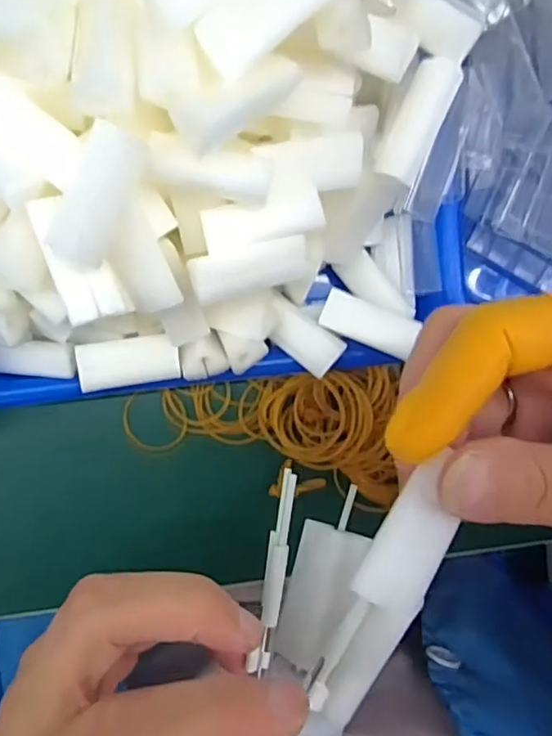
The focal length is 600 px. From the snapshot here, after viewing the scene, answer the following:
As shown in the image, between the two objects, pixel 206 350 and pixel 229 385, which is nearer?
pixel 206 350

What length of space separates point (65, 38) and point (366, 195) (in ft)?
0.430

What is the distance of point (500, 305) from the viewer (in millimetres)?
165

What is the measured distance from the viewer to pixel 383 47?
22.2 cm

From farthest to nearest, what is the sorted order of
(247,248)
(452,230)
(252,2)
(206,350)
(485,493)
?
(452,230) > (206,350) > (247,248) > (252,2) > (485,493)

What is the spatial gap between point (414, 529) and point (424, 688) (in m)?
0.213

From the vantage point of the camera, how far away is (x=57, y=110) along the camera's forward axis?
0.660 ft

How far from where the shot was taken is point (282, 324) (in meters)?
0.276

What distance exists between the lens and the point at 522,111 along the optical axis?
10.89 inches

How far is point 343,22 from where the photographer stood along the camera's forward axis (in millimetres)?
196

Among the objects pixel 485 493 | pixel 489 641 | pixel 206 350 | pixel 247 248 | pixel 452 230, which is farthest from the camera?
pixel 489 641

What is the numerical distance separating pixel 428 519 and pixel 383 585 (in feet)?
0.068

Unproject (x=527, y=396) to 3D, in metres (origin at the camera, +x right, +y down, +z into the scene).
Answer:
(0.077, 0.009, 0.189)

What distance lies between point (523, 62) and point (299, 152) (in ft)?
0.375

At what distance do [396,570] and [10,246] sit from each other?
6.50 inches

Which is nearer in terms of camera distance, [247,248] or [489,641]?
[247,248]

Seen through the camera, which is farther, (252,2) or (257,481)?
(257,481)

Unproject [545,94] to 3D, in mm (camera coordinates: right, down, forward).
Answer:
(116, -118, 272)

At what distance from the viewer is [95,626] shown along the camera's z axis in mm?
142

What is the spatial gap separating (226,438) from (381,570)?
0.163 metres

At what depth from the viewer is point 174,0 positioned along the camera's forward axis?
0.619 feet

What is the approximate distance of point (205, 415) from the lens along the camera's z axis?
307 millimetres

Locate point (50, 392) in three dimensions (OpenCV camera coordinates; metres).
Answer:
(-0.105, 0.012, 0.271)
